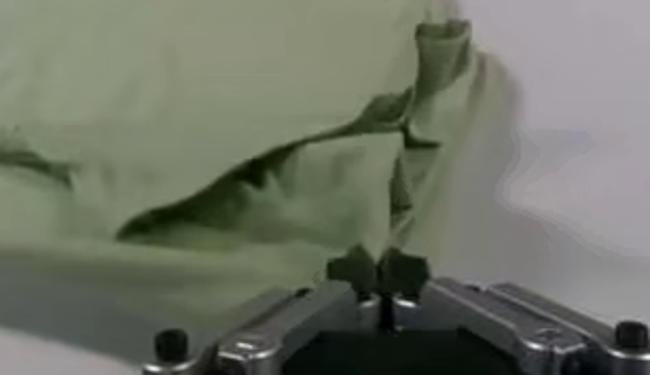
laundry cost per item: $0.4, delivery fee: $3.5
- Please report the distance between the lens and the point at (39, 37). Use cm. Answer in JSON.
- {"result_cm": 40.9}
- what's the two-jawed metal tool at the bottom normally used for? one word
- gripping
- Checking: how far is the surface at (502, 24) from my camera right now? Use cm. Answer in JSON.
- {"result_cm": 43.8}
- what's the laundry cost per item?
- The laundry cost is $0.4 per item.
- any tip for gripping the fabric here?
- pinch a raised fold gently
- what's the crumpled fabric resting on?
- a pale, whitish surface
